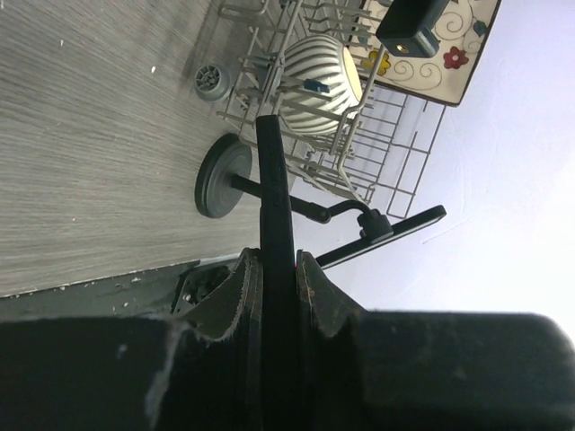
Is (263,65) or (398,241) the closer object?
(263,65)

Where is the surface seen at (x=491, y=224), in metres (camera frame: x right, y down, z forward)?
(0.421, 0.014, 0.724)

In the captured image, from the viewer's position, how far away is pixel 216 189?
422 millimetres

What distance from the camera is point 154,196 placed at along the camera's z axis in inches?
13.70

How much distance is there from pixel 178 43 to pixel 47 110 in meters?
0.13

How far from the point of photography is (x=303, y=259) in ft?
0.43

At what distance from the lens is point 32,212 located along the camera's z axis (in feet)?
0.77

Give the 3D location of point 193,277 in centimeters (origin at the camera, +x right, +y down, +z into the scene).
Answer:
(-12.8, 8.2, 47.5)

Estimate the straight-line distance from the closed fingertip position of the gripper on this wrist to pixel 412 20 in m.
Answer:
0.16

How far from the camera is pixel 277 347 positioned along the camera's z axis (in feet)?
0.34

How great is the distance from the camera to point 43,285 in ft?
0.87

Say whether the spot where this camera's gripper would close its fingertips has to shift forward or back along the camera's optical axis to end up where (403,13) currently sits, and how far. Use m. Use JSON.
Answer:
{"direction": "forward", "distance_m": 0.055}

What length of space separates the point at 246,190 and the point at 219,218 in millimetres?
84

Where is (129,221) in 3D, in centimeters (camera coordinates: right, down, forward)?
(-14.8, 0.4, 32.8)

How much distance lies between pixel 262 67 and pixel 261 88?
0.02m

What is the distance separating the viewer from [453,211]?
2.431ft

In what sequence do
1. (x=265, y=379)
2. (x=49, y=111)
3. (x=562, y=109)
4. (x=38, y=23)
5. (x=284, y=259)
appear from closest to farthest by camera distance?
1. (x=265, y=379)
2. (x=284, y=259)
3. (x=38, y=23)
4. (x=49, y=111)
5. (x=562, y=109)

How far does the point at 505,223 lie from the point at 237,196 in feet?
1.86

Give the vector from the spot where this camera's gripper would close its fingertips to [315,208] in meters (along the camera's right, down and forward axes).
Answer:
(0.036, -0.028, 0.267)

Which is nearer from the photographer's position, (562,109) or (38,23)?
(38,23)

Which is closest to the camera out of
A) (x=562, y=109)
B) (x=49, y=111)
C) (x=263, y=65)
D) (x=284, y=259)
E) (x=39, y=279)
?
(x=284, y=259)

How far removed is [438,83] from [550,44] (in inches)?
12.99

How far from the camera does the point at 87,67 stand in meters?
0.23

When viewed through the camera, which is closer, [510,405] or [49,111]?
[510,405]

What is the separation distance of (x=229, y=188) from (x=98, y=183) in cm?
18.8

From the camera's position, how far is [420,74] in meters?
0.59

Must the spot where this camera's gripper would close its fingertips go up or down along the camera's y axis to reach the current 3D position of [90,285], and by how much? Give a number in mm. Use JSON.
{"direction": "down", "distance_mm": 42}
